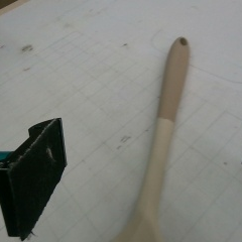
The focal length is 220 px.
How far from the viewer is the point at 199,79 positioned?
0.721 ft

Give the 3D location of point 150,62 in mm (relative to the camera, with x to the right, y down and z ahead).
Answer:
(35, -68, 253)

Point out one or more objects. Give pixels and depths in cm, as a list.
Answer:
- spoon [166, 125]: 19.2 cm

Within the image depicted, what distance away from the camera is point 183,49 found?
0.782 feet

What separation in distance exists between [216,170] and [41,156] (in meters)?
0.130

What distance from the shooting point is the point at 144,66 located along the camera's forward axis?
249 millimetres

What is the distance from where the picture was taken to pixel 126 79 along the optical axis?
0.242 meters

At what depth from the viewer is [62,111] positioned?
0.769ft

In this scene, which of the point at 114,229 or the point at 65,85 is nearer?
the point at 114,229

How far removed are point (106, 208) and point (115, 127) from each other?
73 mm

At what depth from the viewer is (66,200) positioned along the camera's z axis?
17.2cm

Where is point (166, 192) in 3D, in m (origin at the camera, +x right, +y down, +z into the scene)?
(0.034, 0.052, 0.158)

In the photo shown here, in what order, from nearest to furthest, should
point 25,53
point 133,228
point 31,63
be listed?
point 133,228 < point 31,63 < point 25,53

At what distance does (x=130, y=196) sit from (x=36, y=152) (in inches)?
4.09

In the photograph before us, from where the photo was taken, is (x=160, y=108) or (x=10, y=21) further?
(x=10, y=21)

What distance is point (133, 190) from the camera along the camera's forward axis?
0.542 feet

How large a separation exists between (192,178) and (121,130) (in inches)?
2.93

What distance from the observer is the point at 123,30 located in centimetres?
30.8
